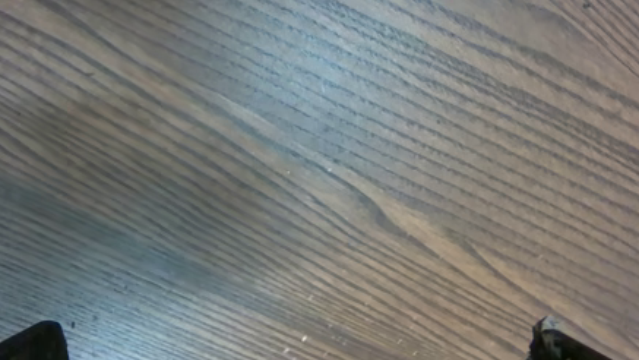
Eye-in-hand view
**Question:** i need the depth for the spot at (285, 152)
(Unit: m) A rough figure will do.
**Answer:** That's 0.22 m.

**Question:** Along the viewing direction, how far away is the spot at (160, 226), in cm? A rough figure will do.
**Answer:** Depth: 21 cm.

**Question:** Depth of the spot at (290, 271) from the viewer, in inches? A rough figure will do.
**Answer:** Depth: 9 in.

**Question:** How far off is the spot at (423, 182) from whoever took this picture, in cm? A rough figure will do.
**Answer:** It's 24 cm away.

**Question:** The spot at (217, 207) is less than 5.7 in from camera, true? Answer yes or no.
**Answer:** No

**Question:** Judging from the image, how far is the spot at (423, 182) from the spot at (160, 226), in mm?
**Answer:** That's roughly 128 mm.

